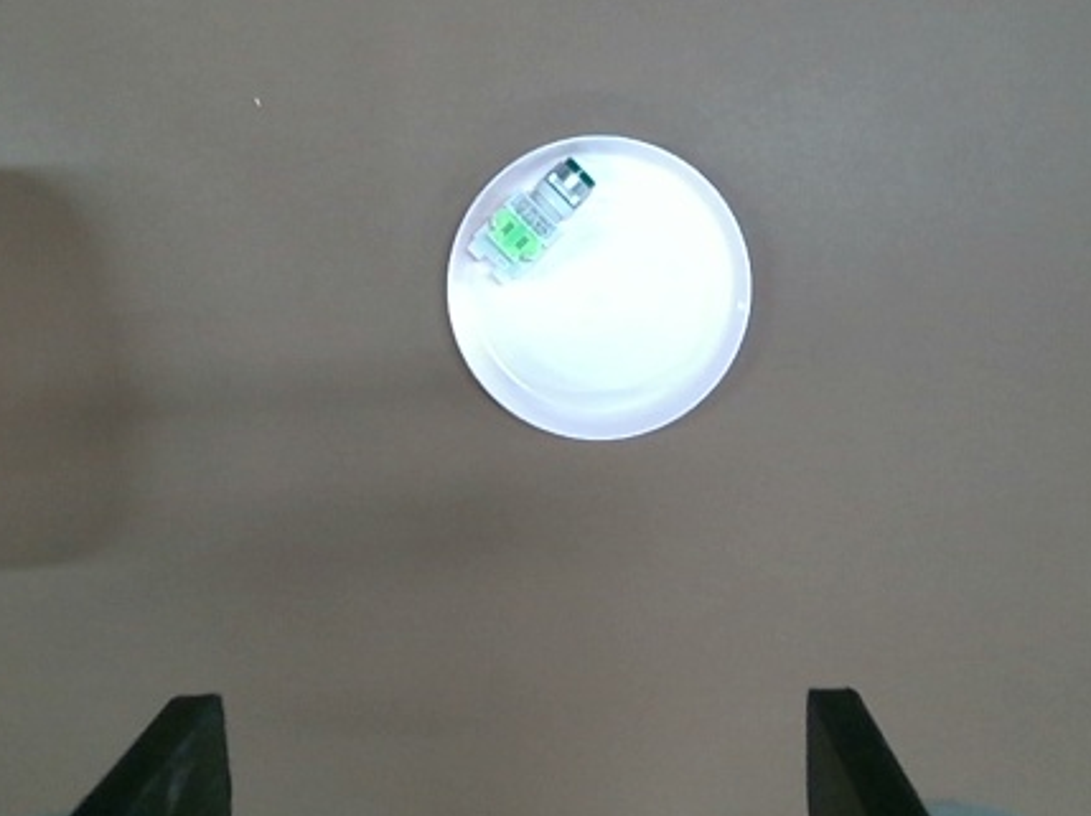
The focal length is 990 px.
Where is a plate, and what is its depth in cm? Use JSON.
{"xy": [619, 329], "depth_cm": 61.4}
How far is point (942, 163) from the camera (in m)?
0.601
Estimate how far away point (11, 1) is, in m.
0.602
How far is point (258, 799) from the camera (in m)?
0.658
